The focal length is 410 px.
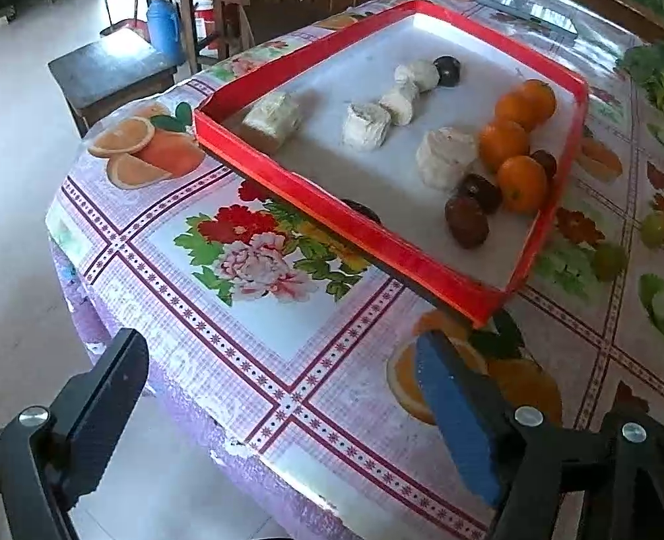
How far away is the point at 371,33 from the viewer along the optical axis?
31.9 cm

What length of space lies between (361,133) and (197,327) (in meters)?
0.143

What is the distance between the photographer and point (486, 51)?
0.339 metres

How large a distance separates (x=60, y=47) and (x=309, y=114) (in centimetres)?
248.2

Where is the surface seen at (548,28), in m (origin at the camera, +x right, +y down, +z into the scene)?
(0.315, -0.318, 0.435)

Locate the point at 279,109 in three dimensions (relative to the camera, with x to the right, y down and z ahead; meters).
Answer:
(-0.029, -0.092, 0.220)

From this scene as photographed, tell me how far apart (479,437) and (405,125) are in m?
0.222

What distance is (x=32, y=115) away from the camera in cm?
137.1

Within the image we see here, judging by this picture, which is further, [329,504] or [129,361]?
[329,504]

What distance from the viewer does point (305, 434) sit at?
0.152 meters

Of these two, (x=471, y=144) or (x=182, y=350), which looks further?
(x=471, y=144)

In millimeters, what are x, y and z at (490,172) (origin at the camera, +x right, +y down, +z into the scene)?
(102, -59, 242)

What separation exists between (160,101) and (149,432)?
801mm

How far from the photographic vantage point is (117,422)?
0.082 meters

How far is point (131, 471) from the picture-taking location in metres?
0.754

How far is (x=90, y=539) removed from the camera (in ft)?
2.115

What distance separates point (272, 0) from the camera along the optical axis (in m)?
1.223

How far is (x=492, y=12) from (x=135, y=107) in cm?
46.6

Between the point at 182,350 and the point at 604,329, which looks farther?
the point at 604,329

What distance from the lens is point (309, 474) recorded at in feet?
0.479

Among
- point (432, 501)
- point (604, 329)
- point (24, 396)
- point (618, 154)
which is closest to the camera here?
point (432, 501)

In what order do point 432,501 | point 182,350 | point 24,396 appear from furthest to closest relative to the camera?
point 24,396
point 182,350
point 432,501

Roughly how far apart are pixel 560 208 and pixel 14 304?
1254mm
